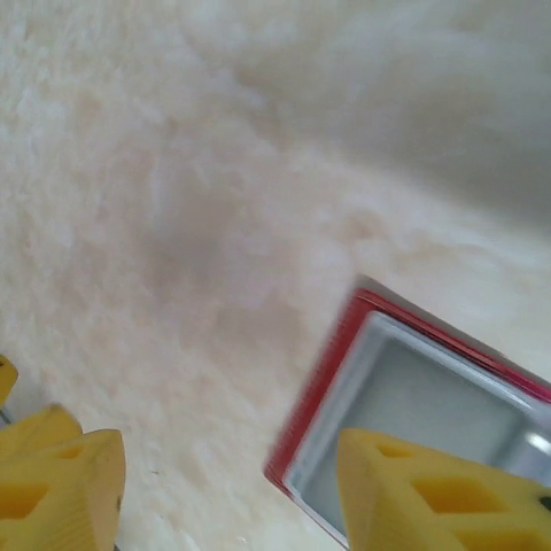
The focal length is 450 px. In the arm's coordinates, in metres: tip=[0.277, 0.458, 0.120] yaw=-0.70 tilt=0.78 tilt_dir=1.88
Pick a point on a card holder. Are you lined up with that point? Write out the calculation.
Card holder: at (434, 402)
Where the gripper would land if it went straight down: (406, 355)
Offset right in the image ≈ 0.011 m
Offset up in the image ≈ -0.017 m
Image right, in the arm's axes = (cos(yaw), sin(yaw)) = (cos(-0.70), sin(-0.70)) = (0.765, -0.644)
Image up, in the arm's axes = (-sin(yaw), cos(yaw)) = (0.644, 0.765)
Move = offset right × image right + offset up × image up = 0.011 × (0.765, -0.644) + (-0.017) × (0.644, 0.765) = (-0.003, -0.020) m
New position = tip + move = (0.277, 0.458) + (-0.003, -0.020) = (0.274, 0.438) m
Distance to move = √((-0.003)² + (-0.020)²) = 0.02022 m
Lined up (within 0.02 m)? 0.02022 ≥ 0.02, so no
